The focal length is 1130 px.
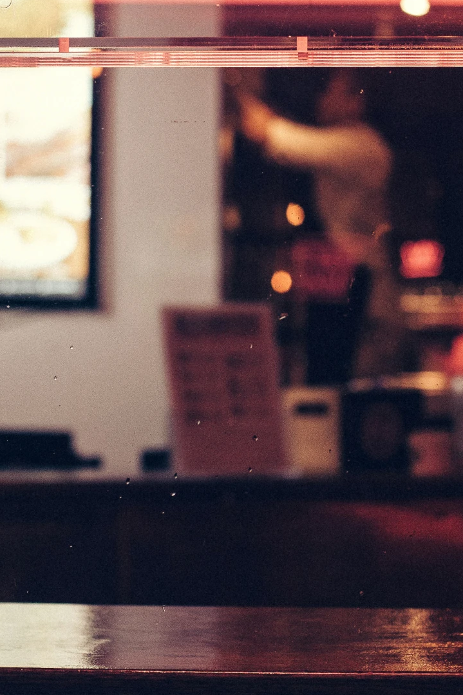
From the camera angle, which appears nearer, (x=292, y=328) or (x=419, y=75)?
(x=419, y=75)

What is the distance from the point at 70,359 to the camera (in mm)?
2730

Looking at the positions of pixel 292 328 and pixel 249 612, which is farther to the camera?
pixel 292 328

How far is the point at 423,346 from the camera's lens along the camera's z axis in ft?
17.6

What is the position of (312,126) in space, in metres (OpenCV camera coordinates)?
(0.31, -0.86, 4.32)

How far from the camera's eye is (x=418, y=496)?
2.62m

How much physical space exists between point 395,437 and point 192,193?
1.02 meters

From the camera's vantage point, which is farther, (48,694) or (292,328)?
(292,328)

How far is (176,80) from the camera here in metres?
2.35

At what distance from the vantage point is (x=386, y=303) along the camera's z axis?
520cm

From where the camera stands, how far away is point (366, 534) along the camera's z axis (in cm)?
255

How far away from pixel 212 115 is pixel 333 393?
35.9 inches

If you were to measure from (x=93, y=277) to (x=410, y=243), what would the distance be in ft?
6.89

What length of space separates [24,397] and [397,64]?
5.28 ft

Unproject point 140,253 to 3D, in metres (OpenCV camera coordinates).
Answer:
(-0.34, -0.36, 4.29)

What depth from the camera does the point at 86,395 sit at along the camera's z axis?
3121mm

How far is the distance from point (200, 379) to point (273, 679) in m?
1.62

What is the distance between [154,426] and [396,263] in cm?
203

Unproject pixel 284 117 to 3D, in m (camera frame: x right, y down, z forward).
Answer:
(0.19, -0.83, 4.01)

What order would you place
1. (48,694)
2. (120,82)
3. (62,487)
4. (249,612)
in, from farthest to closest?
(62,487) > (120,82) > (249,612) > (48,694)

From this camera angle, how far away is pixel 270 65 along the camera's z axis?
192 cm

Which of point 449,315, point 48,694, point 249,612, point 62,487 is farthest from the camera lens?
point 449,315

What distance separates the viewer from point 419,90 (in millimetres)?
2258
